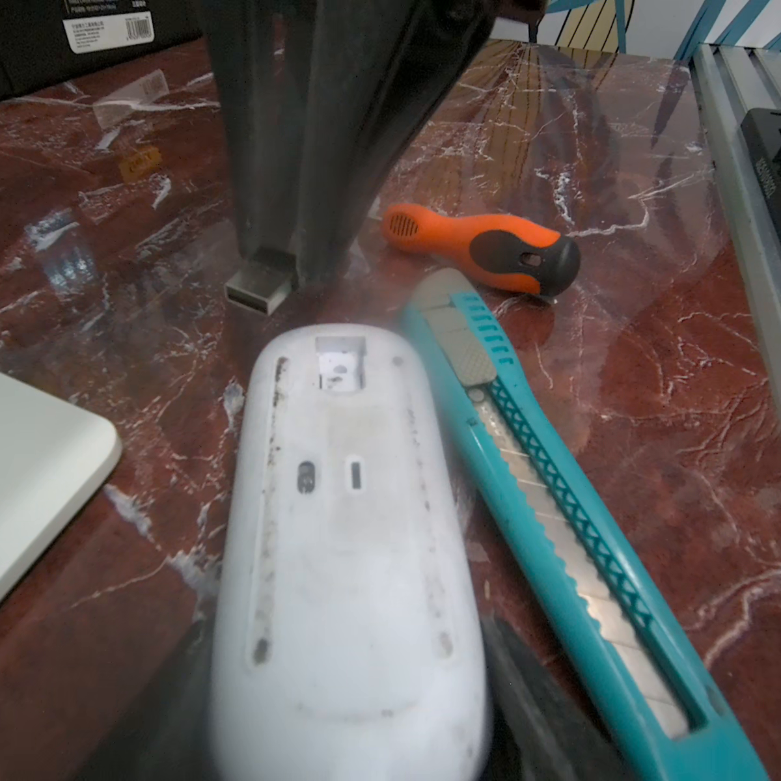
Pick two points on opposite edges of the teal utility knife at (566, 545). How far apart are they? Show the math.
Physical size: about 2.6 cm
Edges: (523, 571), (612, 519)
Size in the image = sqrt((612 - 523)^2 + (571 - 519)^2) = 103 px
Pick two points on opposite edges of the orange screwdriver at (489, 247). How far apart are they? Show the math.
Physical size: about 8.5 cm
Edges: (382, 219), (577, 271)
Size in the image = sqrt((577 - 382)^2 + (271 - 219)^2) = 202 px
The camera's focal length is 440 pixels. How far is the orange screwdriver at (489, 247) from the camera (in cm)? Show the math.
Depth = focal length * physical size / size in the image = 440 * 8.5 / 202 = 18.5 cm
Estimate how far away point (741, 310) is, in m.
0.181
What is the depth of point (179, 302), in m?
0.182
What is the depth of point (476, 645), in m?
0.082
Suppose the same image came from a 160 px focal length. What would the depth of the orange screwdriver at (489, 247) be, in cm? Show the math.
Depth = focal length * physical size / size in the image = 160 * 8.5 / 202 = 6.7 cm
